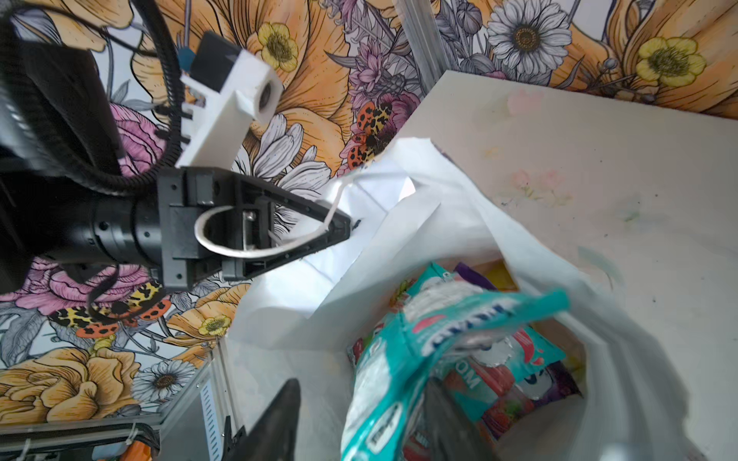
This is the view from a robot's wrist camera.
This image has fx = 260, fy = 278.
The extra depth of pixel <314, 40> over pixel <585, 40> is 4 inches.
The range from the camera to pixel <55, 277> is 15 inches.
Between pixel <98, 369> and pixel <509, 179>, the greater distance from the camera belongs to pixel <98, 369>.
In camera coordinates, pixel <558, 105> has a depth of 15 inches.
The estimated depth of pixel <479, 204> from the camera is 5 inches.
